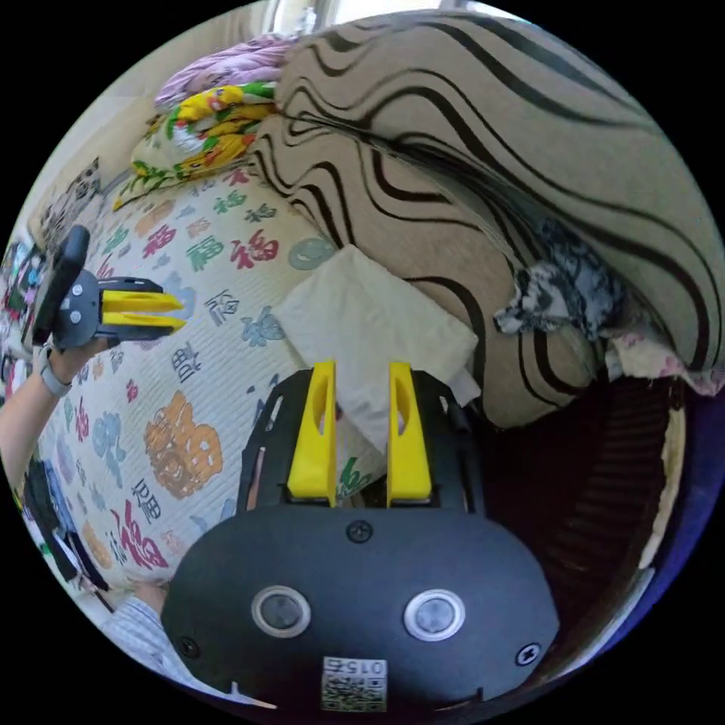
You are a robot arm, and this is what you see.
### How far back from the lens is the spot at pixel column 290, row 326? No need to be exact.
0.20 meters

